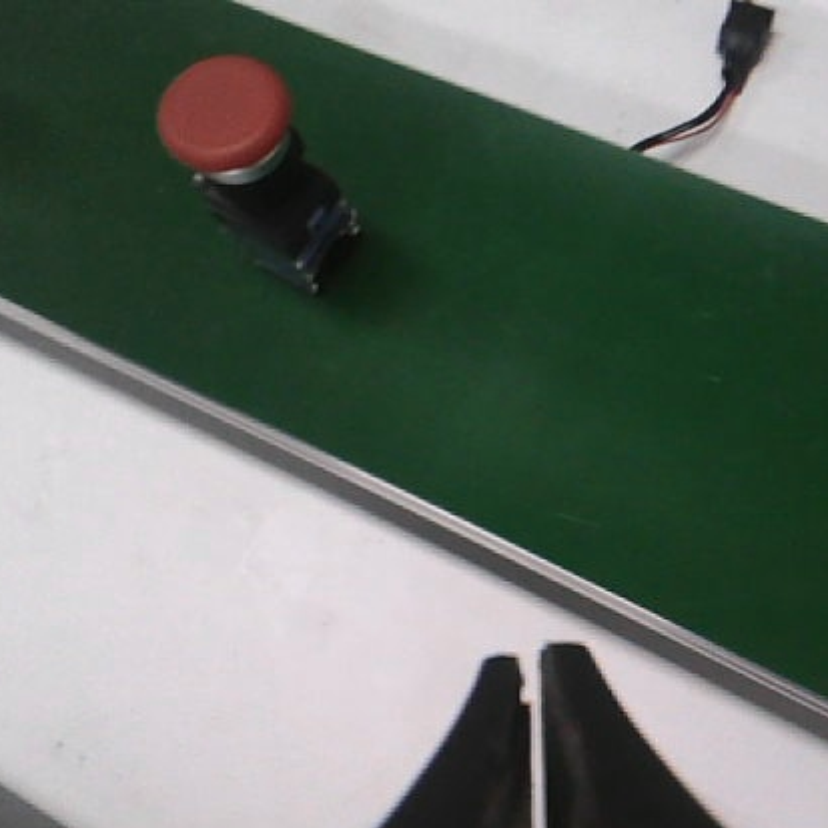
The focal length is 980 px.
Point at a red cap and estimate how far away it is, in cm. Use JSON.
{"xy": [225, 109], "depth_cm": 26.5}
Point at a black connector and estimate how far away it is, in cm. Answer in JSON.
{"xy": [738, 51], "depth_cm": 42.6}
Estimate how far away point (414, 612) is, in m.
0.369
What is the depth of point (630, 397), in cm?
31.7
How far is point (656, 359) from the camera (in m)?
0.320
